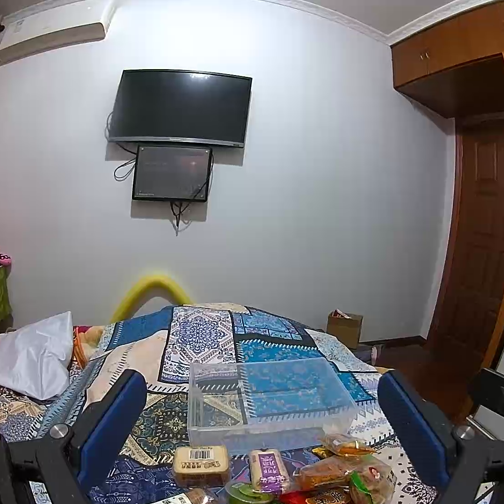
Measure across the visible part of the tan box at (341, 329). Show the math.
True size ≈ 20.0 cm
Opposite edges: (326, 327), (360, 332)
Size in pixels = √((360 - 326)² + (332 - 327)²) = 34 px
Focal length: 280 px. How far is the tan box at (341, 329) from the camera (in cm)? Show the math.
Distance = focal length · true size / size in pixels = 280 · 20.0 / 34 = 164.7 cm
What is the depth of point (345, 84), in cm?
140.5
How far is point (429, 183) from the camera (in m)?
1.786
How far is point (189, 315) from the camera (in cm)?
75.4
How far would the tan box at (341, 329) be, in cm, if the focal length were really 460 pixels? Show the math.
Distance = focal length · true size / size in pixels = 460 · 20.0 / 34 = 270.6 cm
